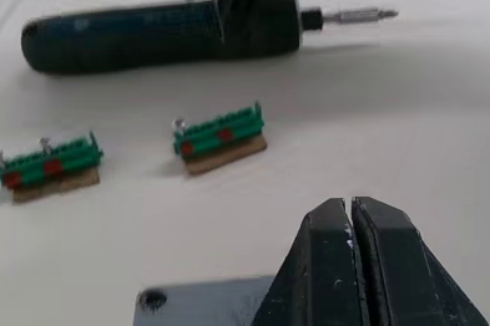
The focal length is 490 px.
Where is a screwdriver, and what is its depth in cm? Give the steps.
Position in the image: (166, 34)
Endpoints: (23, 48), (396, 13)
Span in pixels = sqrt((396 - 23)^2 + (48 - 13)^2) = 375 px
Physical span ≈ 24.8 cm
Depth = focal length * physical span / span in pixels = 490 * 24.8 / 375 = 32.4 cm
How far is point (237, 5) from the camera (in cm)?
28.5
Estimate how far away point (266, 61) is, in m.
0.329
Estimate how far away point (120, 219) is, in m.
0.234
